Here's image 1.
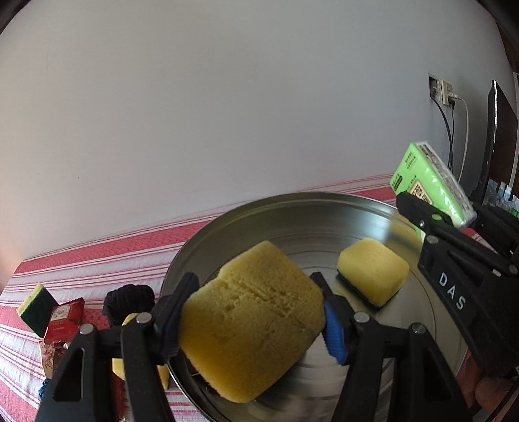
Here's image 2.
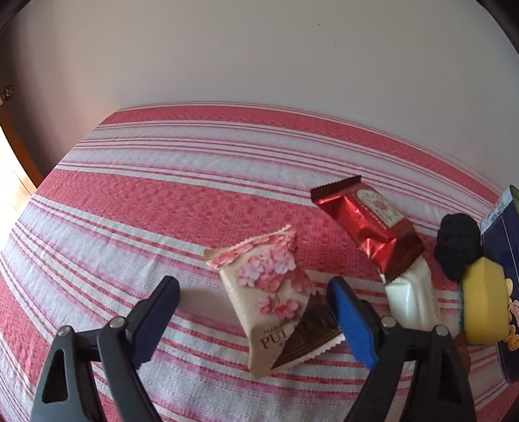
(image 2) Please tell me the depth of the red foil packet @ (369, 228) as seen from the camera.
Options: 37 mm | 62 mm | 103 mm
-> 103 mm
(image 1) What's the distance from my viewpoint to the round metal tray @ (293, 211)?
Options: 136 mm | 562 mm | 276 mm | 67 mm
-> 276 mm
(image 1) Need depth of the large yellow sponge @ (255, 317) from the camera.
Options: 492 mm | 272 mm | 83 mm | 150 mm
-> 83 mm
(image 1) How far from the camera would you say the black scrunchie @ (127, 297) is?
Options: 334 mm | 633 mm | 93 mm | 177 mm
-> 177 mm
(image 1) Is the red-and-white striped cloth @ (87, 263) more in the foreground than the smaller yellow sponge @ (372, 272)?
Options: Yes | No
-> No
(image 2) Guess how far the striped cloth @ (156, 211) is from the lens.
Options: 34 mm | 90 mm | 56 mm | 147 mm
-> 147 mm
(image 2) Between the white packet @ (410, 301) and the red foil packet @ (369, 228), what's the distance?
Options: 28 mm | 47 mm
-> 47 mm
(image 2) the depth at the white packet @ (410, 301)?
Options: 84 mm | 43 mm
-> 84 mm
